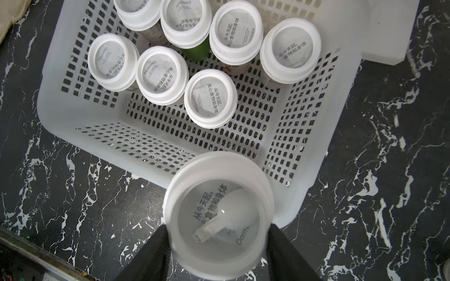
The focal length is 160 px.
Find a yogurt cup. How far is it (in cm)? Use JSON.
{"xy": [210, 92], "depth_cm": 21.2}
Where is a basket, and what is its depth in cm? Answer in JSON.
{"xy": [146, 137], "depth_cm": 27.1}
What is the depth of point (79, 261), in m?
0.315
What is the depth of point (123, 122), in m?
0.294
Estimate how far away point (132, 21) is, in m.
0.217
